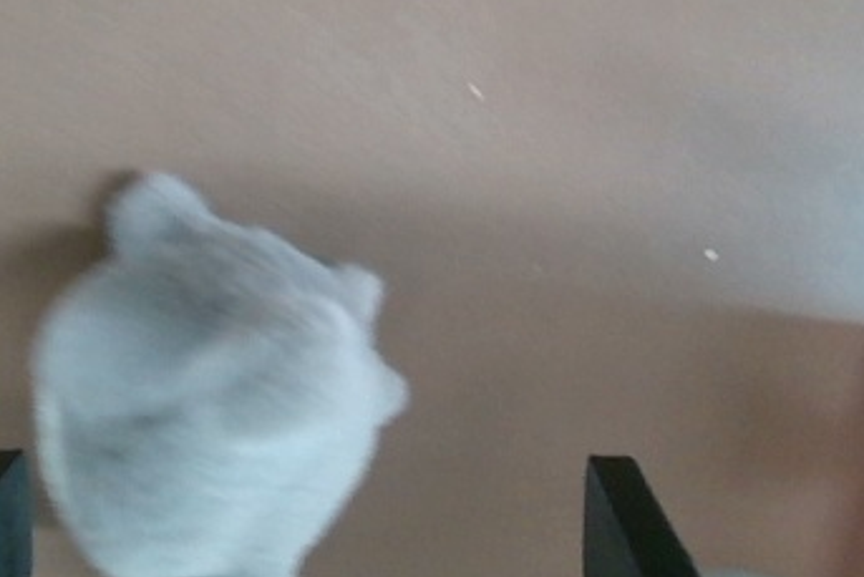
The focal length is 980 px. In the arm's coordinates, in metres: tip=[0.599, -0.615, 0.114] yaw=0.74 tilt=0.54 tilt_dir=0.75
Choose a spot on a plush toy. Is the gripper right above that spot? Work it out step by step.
Plush toy: at (217, 391)
Where the gripper would land: (222, 442)
Offset right in the picture ≈ 0.000 m
Offset up in the picture ≈ 0.009 m
Picture right, in the arm's axes = (cos(yaw), sin(yaw)) = (cos(0.74), sin(0.74)) = (0.738, 0.674)
Picture up, in the arm's axes = (-sin(yaw), cos(yaw)) = (-0.674, 0.738)
Move = offset right × picture right + offset up × picture up = 0.000 × (0.738, 0.674) + 0.009 × (-0.674, 0.738) = (-0.006, 0.007) m
Goal = tip + move = (0.599, -0.615) + (-0.006, 0.007) = (0.593, -0.608) m
Length of the move = √((-0.006)² + 0.007²) = 0.009 m
Lined up (within 0.02 m)? 0.009 < 0.02, so yes
